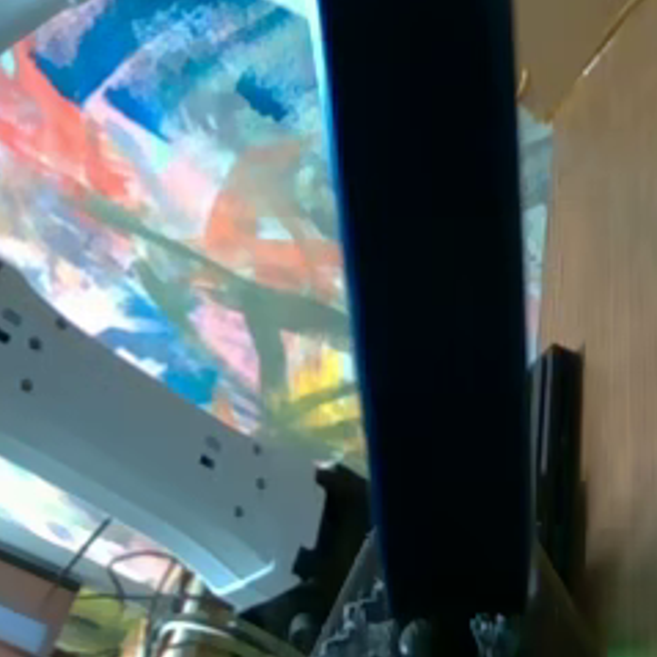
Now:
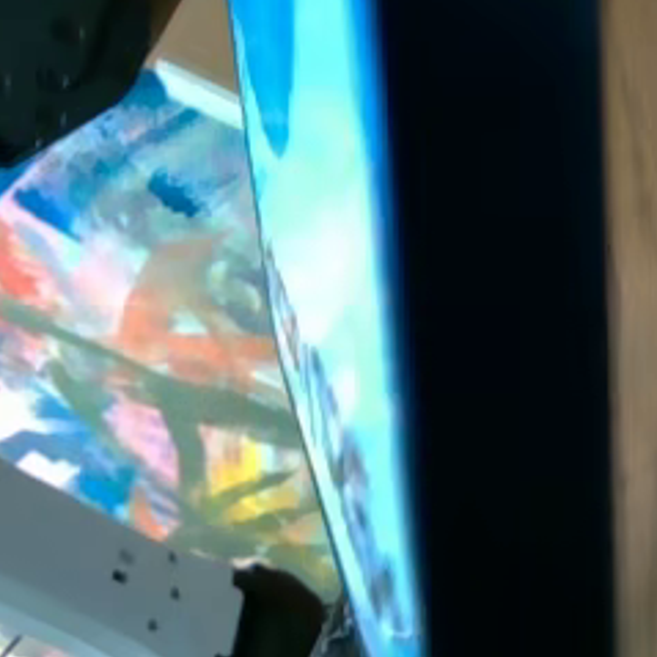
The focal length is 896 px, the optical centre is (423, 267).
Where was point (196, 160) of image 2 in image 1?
[285, 62]
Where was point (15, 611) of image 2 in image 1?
[105, 489]
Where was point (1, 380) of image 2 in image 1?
[91, 278]
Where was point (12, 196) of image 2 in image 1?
[102, 94]
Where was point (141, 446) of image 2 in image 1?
[225, 349]
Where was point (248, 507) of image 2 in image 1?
[327, 413]
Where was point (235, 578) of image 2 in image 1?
[317, 476]
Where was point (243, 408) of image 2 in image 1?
[324, 315]
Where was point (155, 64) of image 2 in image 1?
out of view
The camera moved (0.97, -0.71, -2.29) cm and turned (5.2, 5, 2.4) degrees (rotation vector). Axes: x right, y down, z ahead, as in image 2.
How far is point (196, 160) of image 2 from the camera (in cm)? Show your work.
In image 1: (285, 62)
Lens distortion: small
Without the rotation = (285, 62) rotated by (-5.2, -5, -2.4) degrees = (200, 151)
Disparity in y = 151 - 160 = -9 px, too small to triangulate
Depth by eye ≈ 97.5 cm
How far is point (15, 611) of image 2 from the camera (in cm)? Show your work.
In image 1: (105, 489)
Lens distortion: small
Without the rotation = (105, 489) rotated by (-5.2, -5, -2.4) degrees = (15, 603)
Disparity in y = 603 - 611 = -8 px, too small to triangulate
Depth by eye ≈ 37.7 cm
